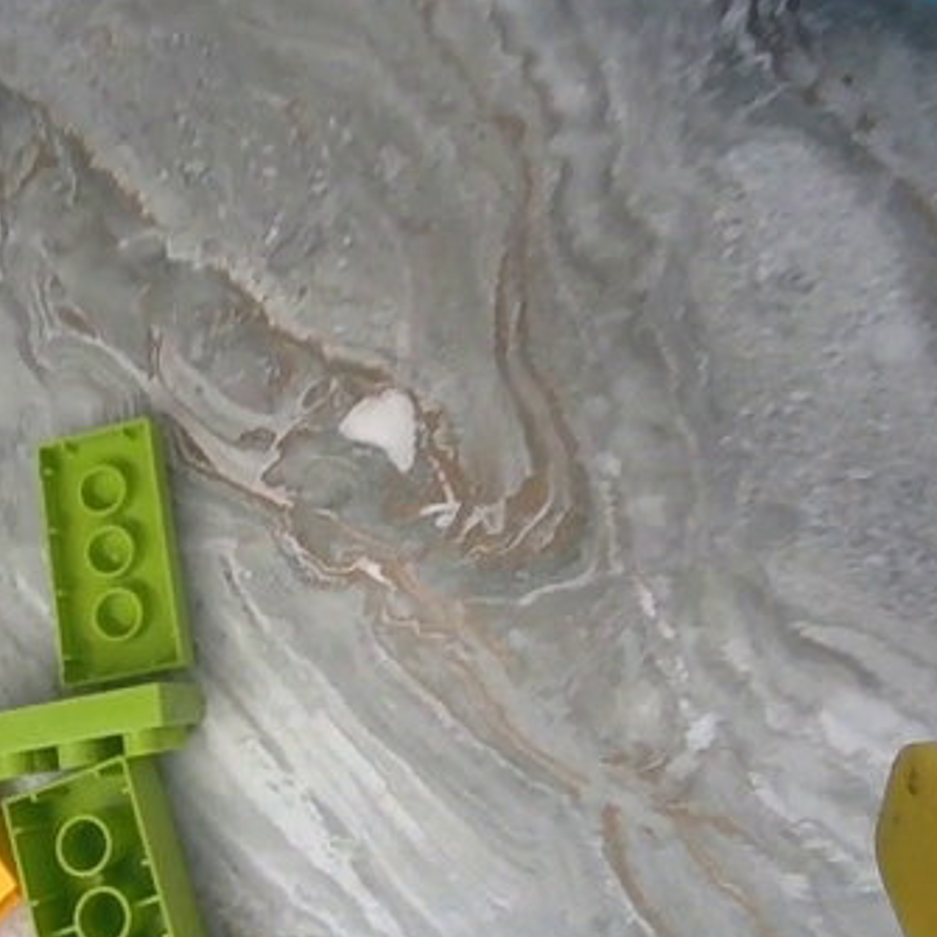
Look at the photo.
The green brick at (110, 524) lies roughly 19.6 cm from the fingertips.
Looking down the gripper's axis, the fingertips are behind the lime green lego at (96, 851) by 11.5 cm.
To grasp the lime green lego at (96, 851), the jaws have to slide left.
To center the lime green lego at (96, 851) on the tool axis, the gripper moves 5.6 cm left and 13.3 cm down.
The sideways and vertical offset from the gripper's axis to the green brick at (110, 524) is 5.8 cm left and 7.8 cm down.
